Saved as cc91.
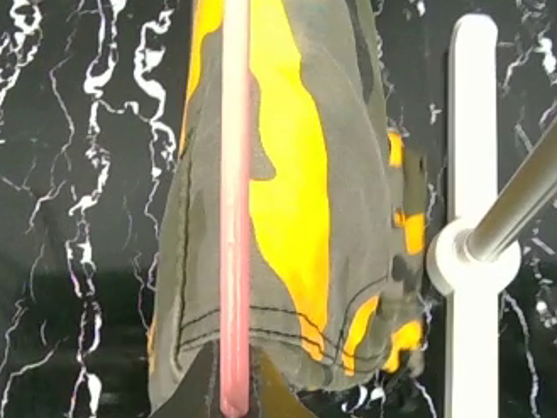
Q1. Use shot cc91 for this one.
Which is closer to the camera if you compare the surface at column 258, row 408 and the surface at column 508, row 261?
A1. The surface at column 258, row 408.

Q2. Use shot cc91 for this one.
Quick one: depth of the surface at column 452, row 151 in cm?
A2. 49.0 cm.

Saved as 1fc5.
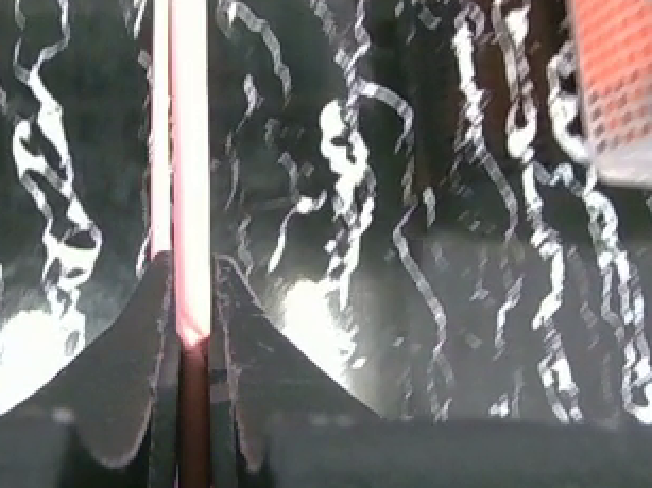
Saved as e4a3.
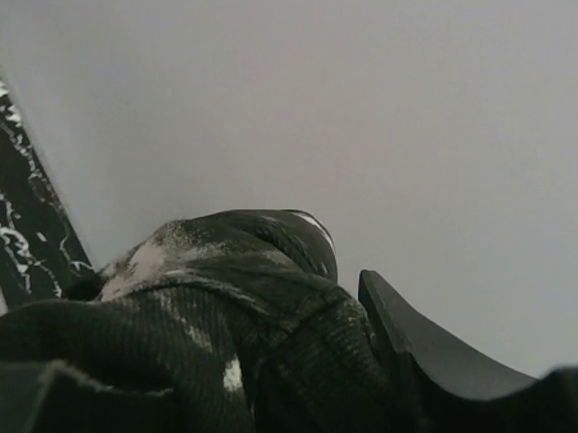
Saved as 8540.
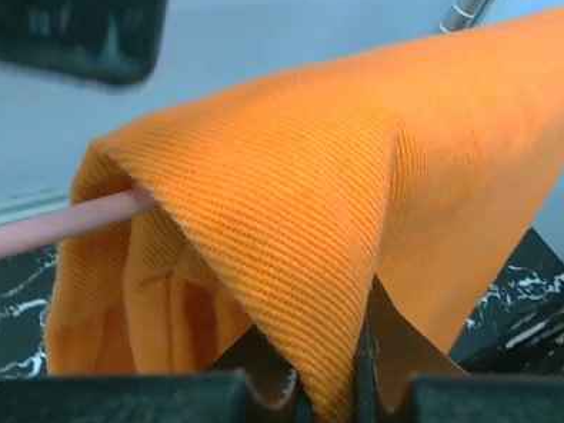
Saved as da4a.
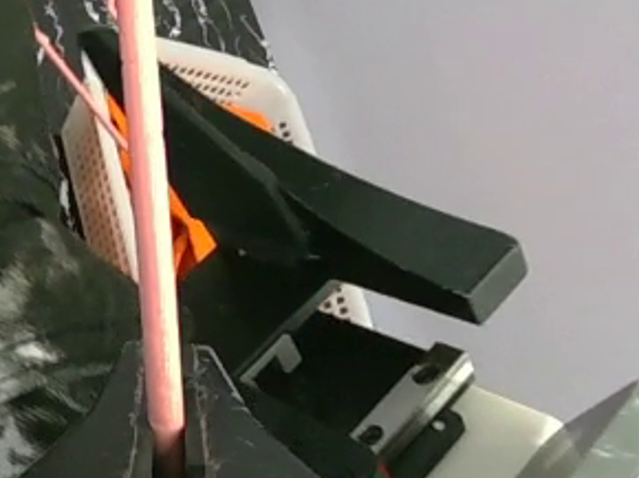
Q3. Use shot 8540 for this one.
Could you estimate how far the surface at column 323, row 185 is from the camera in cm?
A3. 9.4 cm.

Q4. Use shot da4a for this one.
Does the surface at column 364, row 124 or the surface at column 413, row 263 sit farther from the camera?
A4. The surface at column 364, row 124.

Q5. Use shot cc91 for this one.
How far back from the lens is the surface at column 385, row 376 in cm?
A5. 44.6 cm.

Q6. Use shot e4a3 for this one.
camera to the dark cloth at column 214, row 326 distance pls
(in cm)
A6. 8.6 cm.

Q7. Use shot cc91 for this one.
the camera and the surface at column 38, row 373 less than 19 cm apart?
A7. Nope.

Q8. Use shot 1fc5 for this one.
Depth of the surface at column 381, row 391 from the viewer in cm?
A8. 44.8 cm.

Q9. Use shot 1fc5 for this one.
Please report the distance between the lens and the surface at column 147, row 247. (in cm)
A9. 39.2 cm.

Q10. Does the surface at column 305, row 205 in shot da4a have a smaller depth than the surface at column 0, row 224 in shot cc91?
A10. Yep.

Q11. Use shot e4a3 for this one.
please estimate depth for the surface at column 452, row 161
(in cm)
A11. 35.9 cm.

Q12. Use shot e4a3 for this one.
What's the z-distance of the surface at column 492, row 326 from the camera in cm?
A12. 36.1 cm.

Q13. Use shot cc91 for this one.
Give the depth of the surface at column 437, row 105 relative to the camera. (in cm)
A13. 51.8 cm.

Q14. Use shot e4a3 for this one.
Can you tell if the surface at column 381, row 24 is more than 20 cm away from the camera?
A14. Yep.

